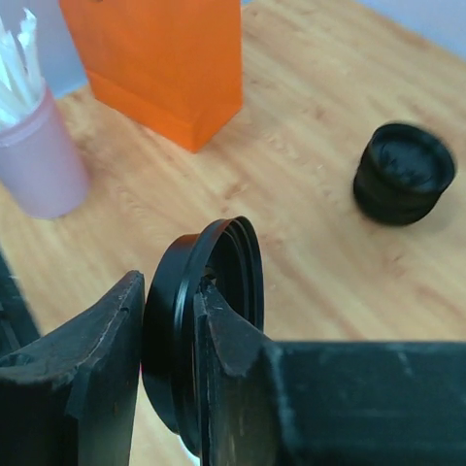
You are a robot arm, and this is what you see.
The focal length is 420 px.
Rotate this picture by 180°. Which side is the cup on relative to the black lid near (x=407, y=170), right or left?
Right
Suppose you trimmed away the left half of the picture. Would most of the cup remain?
No
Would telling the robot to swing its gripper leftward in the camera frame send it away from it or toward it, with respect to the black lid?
Away from it
